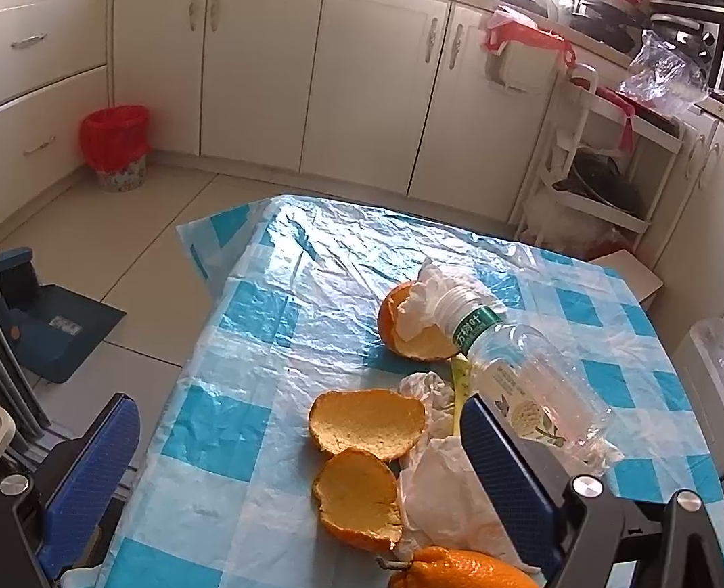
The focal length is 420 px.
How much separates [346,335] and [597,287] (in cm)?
35.2

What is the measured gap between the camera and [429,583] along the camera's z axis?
0.553 feet

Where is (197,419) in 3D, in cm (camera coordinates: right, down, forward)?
(-9.9, 7.9, 23.5)

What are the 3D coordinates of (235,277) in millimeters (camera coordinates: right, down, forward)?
(-108, -14, 345)

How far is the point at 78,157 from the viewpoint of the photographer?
110.7cm

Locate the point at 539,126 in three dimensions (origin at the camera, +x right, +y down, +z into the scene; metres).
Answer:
(0.572, -0.507, 1.147)

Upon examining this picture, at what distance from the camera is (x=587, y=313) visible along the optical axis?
1.411ft

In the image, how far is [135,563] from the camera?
15.6 centimetres

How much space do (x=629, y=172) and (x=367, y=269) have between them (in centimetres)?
123.7

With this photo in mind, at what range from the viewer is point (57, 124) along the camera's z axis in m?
0.947

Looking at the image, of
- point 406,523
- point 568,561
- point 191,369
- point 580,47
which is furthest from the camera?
point 580,47

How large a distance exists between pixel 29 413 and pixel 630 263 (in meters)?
1.403

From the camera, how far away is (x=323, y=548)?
0.196m

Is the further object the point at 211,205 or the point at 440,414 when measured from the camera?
the point at 211,205

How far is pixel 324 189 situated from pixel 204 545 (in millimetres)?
1289

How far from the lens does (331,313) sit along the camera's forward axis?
34.2 cm

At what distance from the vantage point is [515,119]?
114.7cm

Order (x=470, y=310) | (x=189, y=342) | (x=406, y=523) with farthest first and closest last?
(x=189, y=342) → (x=470, y=310) → (x=406, y=523)

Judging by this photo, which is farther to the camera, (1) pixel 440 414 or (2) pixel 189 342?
(2) pixel 189 342

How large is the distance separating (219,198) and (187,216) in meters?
0.149

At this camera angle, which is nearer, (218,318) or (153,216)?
(218,318)

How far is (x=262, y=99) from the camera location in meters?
1.193

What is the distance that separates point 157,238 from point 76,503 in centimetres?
112.5
